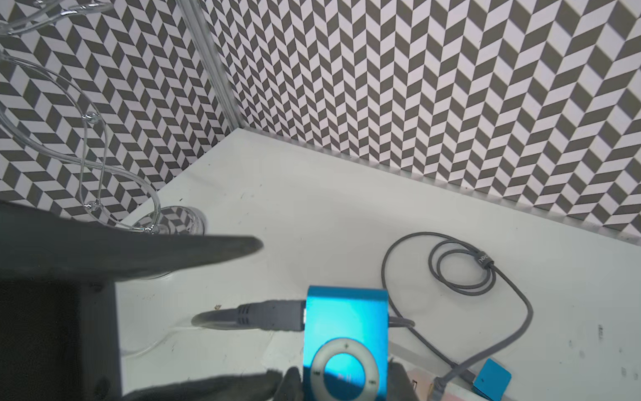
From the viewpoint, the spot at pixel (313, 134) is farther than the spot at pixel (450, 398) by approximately 355 millimeters.
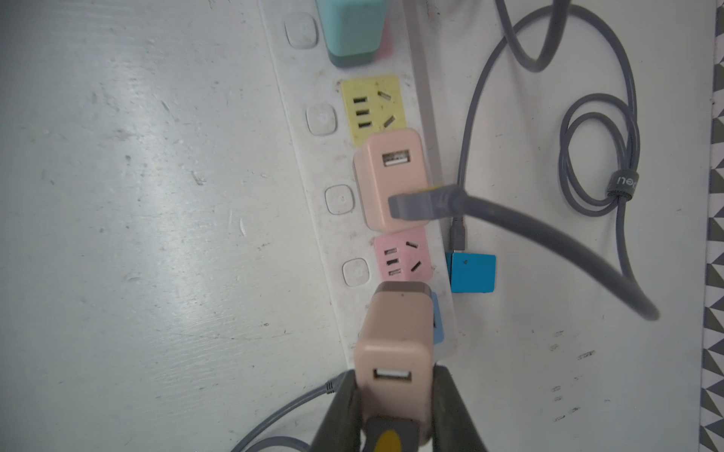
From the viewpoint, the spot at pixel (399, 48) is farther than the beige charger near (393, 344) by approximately 78 millimeters.
